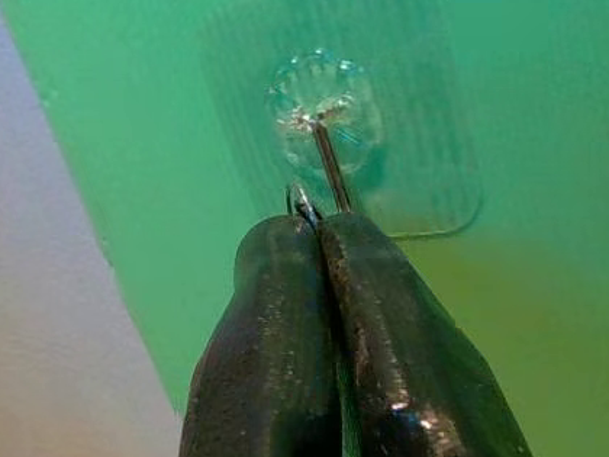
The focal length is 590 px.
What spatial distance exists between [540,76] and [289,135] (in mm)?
50

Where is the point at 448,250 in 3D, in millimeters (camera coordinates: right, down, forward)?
(27, 4, 113)

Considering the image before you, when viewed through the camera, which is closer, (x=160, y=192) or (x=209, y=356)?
(x=209, y=356)

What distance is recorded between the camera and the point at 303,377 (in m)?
0.062

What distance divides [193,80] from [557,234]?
82 millimetres

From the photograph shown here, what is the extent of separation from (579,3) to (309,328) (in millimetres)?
59

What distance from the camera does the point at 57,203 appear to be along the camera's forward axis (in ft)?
0.646

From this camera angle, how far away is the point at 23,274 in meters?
0.239

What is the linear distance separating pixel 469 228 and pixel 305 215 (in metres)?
0.036

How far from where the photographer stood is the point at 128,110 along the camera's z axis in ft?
0.492

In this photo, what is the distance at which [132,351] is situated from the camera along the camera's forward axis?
20.6 centimetres

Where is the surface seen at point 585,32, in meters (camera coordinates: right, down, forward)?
(0.040, -0.028, 0.084)

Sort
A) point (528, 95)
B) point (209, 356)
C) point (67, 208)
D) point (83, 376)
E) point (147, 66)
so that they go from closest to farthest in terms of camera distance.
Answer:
point (209, 356), point (528, 95), point (147, 66), point (67, 208), point (83, 376)

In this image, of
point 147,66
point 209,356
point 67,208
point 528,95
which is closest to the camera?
point 209,356

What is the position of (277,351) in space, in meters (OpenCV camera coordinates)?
(-0.003, 0.013, 0.064)

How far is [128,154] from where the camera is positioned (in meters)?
0.158

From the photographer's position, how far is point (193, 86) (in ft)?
0.433

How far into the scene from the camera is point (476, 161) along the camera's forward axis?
0.101 meters

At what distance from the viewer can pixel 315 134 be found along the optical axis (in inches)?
4.67

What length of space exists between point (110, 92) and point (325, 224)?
0.082m

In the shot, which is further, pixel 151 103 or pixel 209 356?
pixel 151 103

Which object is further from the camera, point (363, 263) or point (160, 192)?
point (160, 192)

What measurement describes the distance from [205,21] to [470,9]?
0.188 ft
